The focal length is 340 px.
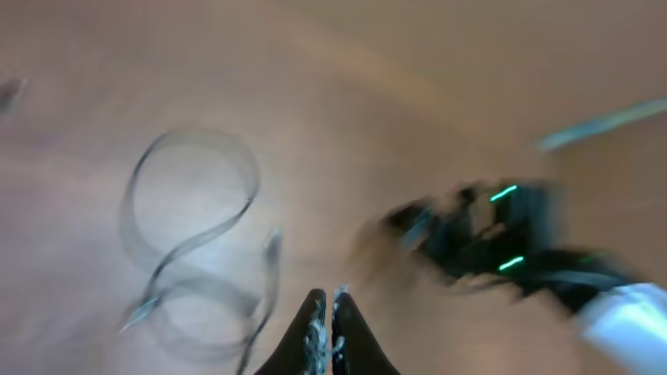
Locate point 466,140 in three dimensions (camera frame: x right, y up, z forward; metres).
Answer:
(0.307, 0.113, 0.788)

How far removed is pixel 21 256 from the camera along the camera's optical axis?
1.117ft

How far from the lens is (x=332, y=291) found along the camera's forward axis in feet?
1.690

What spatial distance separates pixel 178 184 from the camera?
1.431 feet

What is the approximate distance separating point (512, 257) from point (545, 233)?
46 millimetres

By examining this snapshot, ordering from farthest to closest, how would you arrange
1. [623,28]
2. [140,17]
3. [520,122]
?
[520,122], [623,28], [140,17]

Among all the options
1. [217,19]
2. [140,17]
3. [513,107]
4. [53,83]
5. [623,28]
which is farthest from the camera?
[513,107]

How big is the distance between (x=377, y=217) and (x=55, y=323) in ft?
1.472

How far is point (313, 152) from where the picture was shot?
1.826 ft

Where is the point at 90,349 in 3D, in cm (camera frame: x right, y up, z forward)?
(-25.7, -16.9, 35.1)

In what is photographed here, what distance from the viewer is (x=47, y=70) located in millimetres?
390

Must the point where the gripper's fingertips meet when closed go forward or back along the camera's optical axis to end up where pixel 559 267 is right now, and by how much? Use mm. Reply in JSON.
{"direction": "forward", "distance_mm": 249}

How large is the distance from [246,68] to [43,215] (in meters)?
0.326

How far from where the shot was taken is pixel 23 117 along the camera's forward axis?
36.8 cm

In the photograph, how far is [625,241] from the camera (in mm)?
784

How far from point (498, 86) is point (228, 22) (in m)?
0.611

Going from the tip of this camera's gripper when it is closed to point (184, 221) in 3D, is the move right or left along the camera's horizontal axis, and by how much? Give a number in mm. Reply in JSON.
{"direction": "left", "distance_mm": 189}

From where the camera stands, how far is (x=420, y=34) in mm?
658

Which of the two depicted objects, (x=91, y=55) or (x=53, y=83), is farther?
(x=91, y=55)

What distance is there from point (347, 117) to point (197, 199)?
30.2 cm

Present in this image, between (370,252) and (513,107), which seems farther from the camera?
(513,107)

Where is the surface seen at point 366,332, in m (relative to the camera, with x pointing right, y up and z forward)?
(0.006, -0.029, 0.067)

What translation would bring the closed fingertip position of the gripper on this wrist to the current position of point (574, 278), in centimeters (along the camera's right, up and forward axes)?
(23.8, -5.5, 23.6)

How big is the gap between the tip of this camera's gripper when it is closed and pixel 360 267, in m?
0.468

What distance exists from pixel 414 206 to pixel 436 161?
9.78 inches

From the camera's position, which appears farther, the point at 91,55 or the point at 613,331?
the point at 91,55

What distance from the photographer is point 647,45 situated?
0.652m
